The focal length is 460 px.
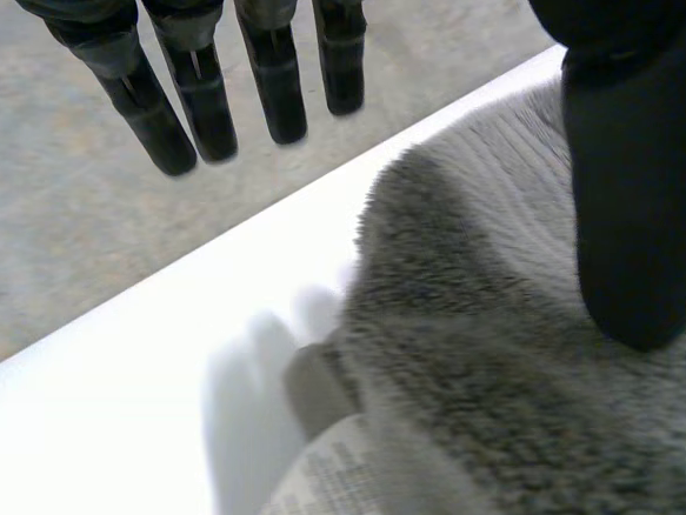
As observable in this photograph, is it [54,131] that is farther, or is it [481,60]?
[481,60]

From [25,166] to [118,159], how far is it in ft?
0.259

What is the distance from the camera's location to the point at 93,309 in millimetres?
464

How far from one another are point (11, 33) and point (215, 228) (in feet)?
0.799

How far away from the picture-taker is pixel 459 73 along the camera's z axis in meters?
0.571

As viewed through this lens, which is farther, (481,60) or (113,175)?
(481,60)

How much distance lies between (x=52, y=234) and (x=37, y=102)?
0.121 m

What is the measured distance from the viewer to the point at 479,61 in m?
0.577

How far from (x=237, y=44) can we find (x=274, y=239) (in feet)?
0.712

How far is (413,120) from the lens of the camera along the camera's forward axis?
1.832 feet

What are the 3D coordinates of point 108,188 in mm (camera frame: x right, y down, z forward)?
(-231, -68, 456)

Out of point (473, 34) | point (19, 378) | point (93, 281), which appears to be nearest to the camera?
point (19, 378)

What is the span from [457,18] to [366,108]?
0.162 m

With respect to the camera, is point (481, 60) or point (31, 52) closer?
point (31, 52)

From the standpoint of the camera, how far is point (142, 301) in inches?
16.60

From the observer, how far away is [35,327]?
45.5 cm

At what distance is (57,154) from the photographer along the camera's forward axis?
0.434 metres

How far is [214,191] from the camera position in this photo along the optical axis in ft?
1.616

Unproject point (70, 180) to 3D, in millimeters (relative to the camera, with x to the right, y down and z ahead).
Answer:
(-261, -74, 442)

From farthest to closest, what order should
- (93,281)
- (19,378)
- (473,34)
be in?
(473,34) > (93,281) > (19,378)

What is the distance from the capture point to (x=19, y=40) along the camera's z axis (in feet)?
1.337

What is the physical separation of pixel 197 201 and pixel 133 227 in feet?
0.224

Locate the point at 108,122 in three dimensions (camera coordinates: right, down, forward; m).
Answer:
(-0.225, -0.130, 0.445)
